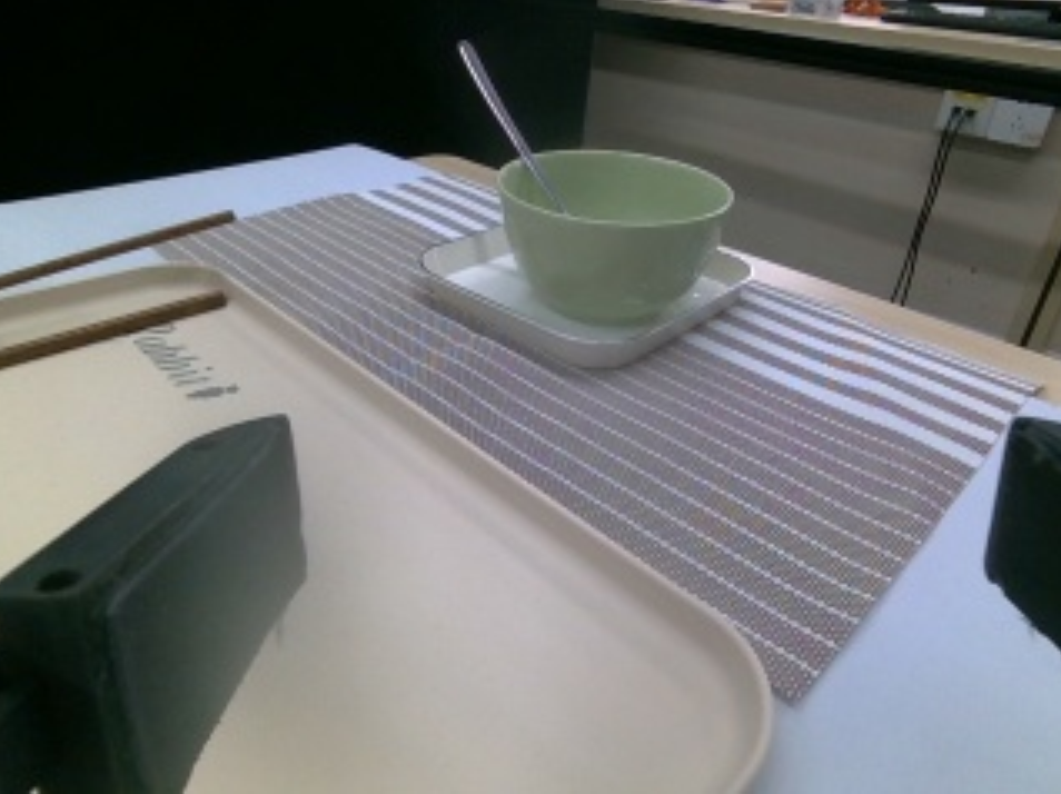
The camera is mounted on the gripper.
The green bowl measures ten centimetres across.
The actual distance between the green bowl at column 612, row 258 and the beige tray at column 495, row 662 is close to nineteen centimetres.
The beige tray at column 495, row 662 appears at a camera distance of twenty centimetres.
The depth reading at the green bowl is thirty-three centimetres.
